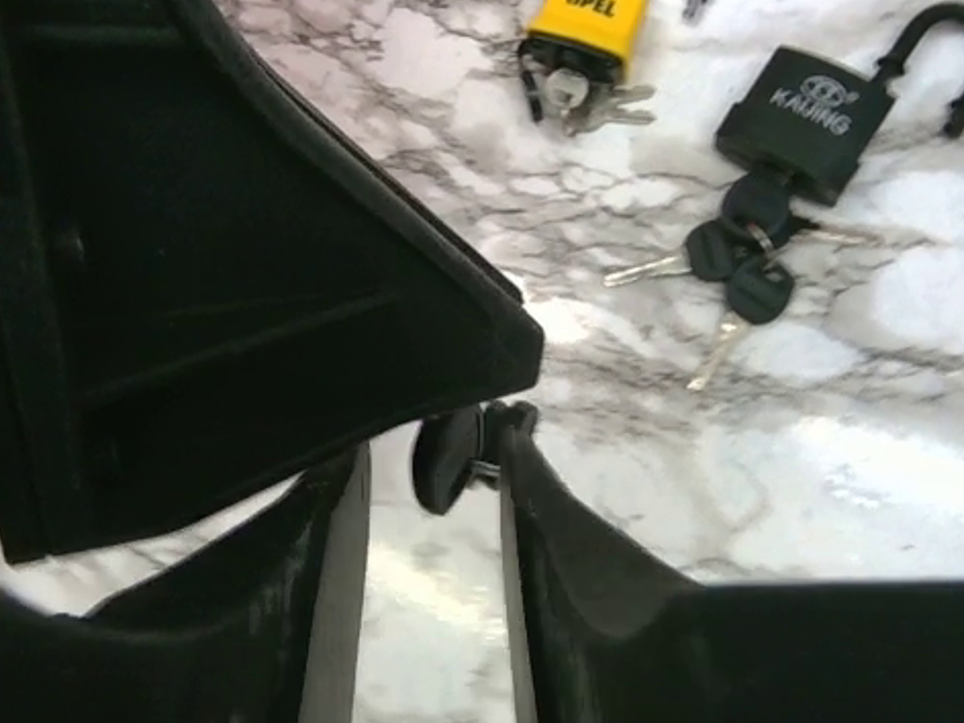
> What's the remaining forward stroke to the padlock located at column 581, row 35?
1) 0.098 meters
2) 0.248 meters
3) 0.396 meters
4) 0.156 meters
2
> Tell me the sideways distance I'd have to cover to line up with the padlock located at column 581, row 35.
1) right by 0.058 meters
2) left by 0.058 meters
1
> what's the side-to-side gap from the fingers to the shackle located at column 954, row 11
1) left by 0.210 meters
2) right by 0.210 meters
2
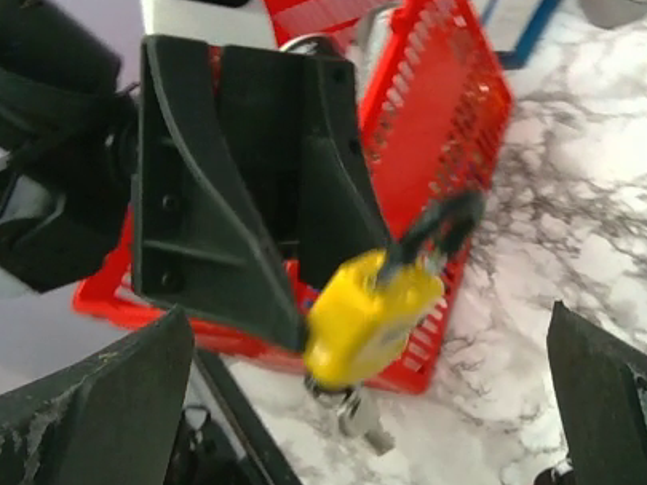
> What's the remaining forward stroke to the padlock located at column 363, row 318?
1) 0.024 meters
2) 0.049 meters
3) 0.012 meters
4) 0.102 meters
1
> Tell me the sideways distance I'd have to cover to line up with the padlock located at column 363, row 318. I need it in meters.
left by 0.003 meters
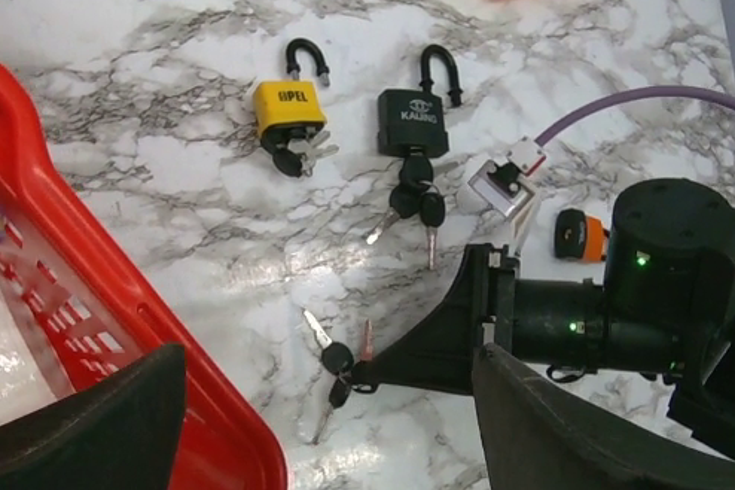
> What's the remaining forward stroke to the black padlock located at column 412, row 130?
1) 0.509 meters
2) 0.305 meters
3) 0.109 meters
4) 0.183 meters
2
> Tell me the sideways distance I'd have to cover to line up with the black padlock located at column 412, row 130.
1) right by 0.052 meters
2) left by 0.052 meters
1
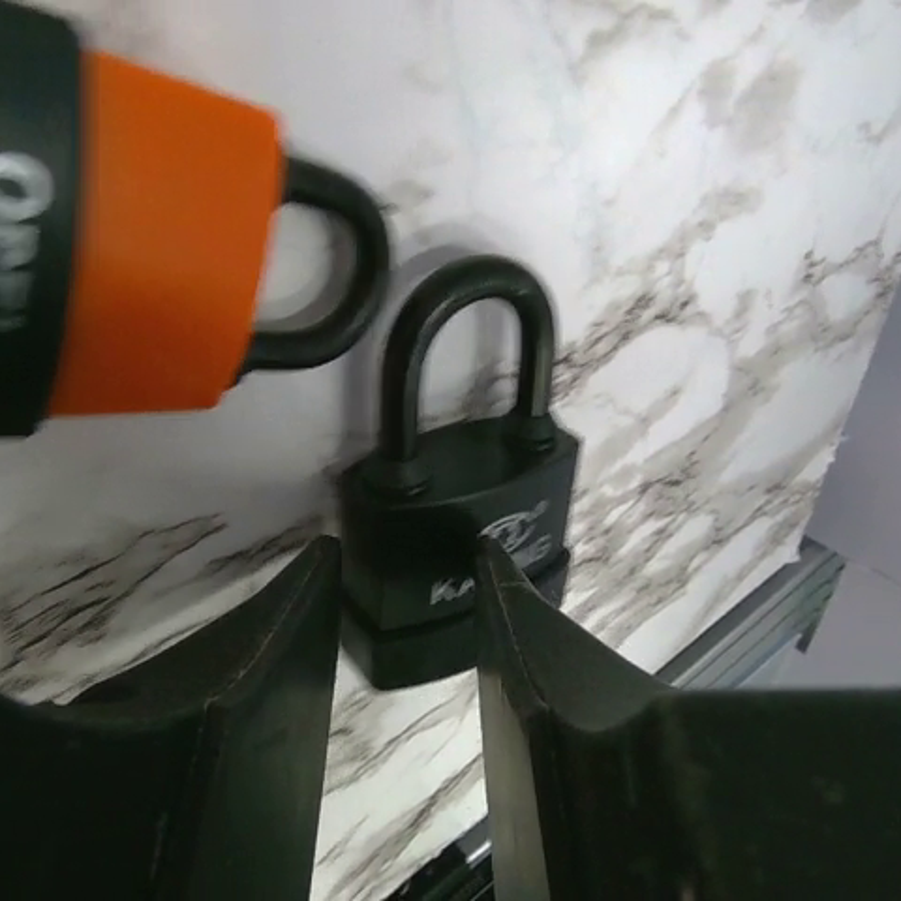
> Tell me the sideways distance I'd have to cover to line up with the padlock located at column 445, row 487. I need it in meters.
right by 0.008 meters
